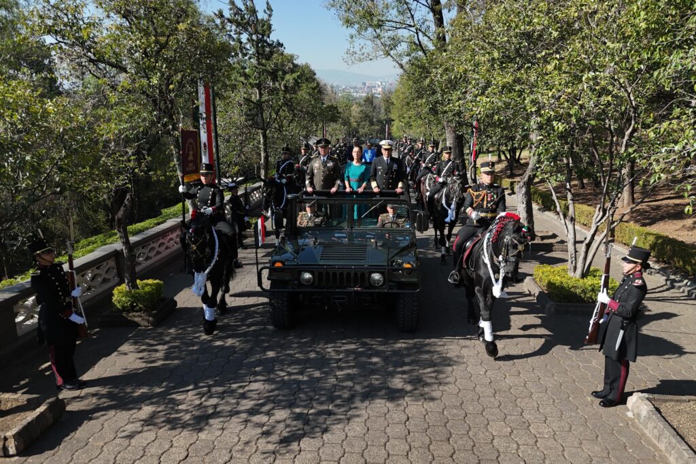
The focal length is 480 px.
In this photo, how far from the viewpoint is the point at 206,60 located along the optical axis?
10234mm

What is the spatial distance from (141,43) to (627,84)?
27.9 feet

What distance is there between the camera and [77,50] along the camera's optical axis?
31.4ft

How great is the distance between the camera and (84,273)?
361 inches

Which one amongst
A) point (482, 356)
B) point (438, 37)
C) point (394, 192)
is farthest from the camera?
point (438, 37)

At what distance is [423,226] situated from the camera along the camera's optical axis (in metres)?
8.70

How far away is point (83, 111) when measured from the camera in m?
10.1

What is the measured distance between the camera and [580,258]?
998cm

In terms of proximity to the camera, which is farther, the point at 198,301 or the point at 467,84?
the point at 467,84

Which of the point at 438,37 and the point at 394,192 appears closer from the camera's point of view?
the point at 394,192

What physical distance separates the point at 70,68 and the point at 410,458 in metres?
9.81

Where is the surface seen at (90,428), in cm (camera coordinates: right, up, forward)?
(-296, -226, 555)

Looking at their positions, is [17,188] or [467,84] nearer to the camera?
[17,188]

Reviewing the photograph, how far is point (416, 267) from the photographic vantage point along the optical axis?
753 cm

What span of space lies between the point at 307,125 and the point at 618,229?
24425mm

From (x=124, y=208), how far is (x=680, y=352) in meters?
9.71

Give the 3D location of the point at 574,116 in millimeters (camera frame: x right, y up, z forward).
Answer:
(3817, 1940, 8156)

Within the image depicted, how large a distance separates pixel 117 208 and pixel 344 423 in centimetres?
656

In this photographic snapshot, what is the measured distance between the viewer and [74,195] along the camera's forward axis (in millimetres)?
9531

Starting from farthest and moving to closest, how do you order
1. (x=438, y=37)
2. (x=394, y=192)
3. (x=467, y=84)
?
(x=438, y=37), (x=467, y=84), (x=394, y=192)

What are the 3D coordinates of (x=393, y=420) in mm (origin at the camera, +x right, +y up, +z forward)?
(530, -2205, 5684)

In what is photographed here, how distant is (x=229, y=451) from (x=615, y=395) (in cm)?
460

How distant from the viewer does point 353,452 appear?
5102mm
